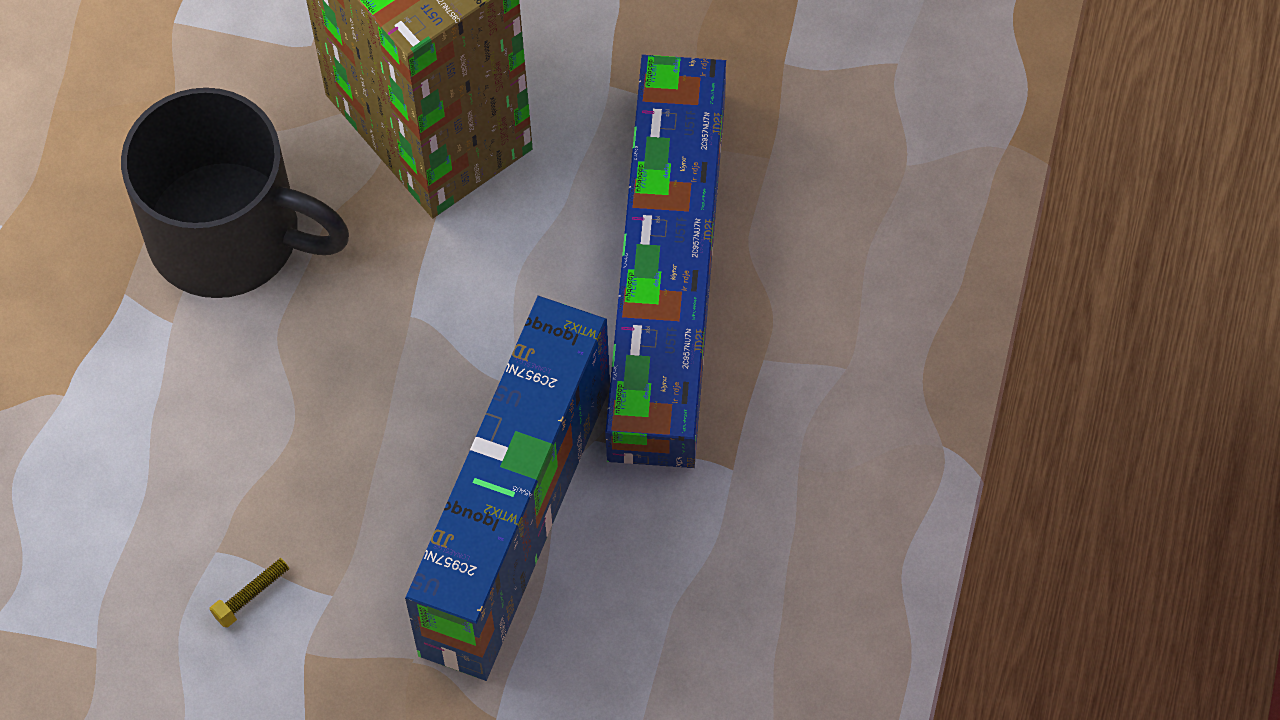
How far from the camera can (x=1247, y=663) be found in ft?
7.28

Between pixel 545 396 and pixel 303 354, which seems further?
pixel 303 354

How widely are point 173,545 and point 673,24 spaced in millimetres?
394

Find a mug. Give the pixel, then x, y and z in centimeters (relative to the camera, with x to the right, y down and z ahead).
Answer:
[213,179], at (-22.6, -9.5, 168.9)

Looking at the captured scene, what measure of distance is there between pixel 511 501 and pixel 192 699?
19.4cm

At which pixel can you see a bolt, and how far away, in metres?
(247,593), 1.585 metres

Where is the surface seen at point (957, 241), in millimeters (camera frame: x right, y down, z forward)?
(166, -62, 1672)

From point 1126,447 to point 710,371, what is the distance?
718 mm

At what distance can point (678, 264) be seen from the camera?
1625 millimetres

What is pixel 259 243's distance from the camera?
5.345 feet

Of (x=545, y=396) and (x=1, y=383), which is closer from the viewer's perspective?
(x=545, y=396)

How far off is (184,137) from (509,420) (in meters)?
0.26

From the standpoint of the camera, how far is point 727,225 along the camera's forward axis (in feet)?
5.50

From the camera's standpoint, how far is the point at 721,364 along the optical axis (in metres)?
1.64

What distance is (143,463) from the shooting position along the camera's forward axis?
5.331ft

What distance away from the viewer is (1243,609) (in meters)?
2.23

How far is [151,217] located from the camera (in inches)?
62.86

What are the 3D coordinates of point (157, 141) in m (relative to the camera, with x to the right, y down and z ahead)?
(-0.249, -0.113, 1.645)
